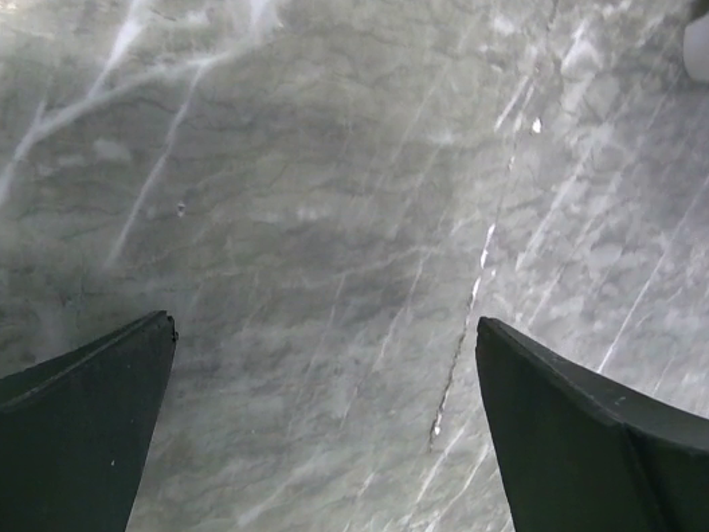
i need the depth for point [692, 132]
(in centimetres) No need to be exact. Roughly 27 centimetres.
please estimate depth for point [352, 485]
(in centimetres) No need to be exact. About 22 centimetres.
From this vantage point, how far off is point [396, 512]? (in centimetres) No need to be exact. 24 centimetres or so.
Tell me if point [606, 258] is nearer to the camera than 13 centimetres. No.
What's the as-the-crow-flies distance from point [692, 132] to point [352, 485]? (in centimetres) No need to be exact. approx 24 centimetres
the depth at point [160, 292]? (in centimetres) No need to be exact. Close to 15 centimetres.
